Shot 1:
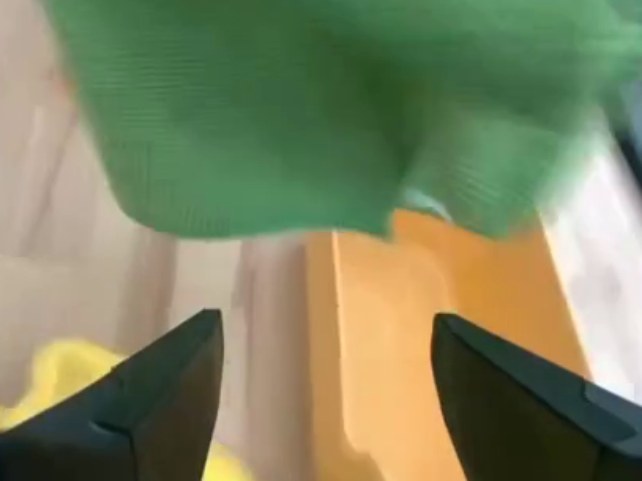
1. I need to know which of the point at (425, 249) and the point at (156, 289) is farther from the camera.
the point at (425, 249)
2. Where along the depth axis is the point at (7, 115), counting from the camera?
27.1 cm
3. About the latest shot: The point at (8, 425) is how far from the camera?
16.0 cm
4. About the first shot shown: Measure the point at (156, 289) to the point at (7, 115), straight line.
13.4 cm
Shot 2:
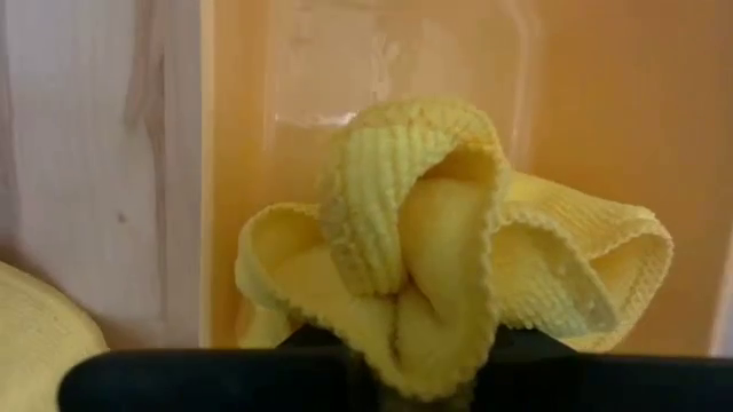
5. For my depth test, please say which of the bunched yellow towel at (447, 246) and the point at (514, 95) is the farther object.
the point at (514, 95)
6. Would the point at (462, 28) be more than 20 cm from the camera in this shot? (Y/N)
N
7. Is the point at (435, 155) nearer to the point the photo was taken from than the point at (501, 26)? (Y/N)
Y
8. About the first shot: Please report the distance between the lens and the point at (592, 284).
47.5 cm
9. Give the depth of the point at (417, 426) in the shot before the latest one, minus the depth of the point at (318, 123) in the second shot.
14.7 cm
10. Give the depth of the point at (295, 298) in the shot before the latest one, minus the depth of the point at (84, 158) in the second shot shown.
17.2 cm
